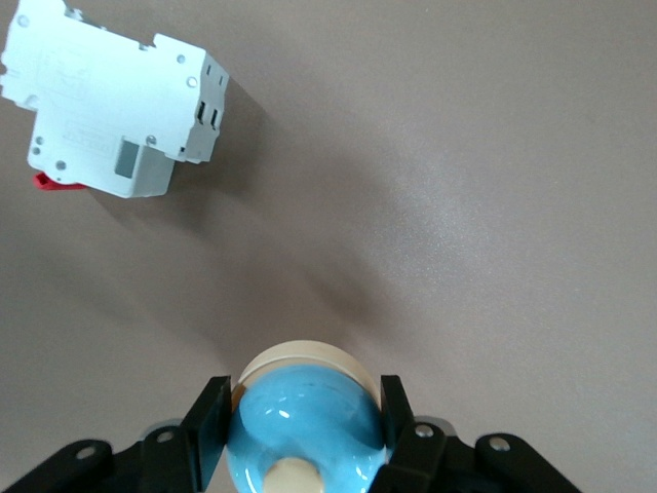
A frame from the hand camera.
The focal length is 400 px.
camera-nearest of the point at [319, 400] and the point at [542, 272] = point at [319, 400]
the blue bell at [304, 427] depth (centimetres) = 13
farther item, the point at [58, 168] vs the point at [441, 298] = point at [441, 298]
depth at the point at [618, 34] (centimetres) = 18
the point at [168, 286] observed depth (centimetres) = 20
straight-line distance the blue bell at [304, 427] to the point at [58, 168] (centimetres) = 14
